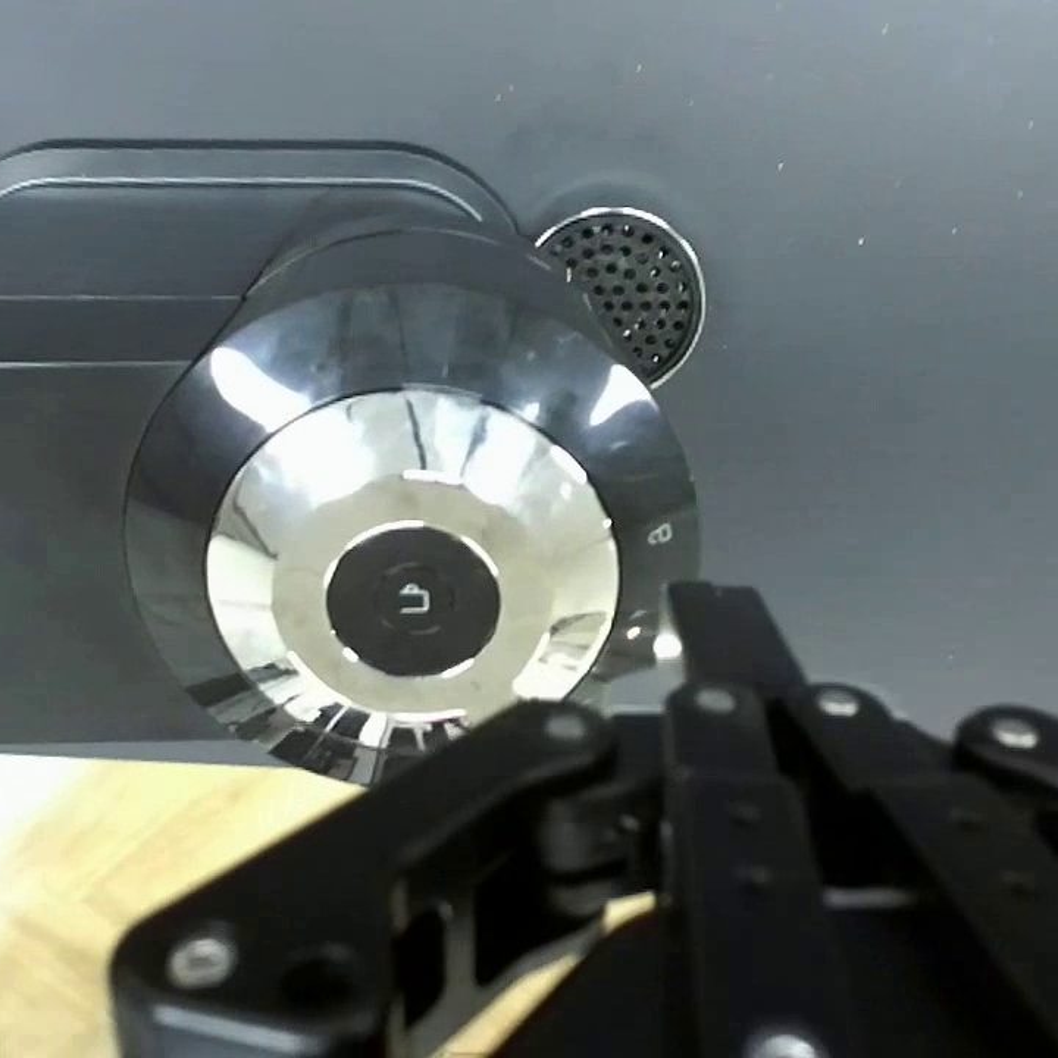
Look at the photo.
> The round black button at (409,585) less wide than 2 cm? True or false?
False
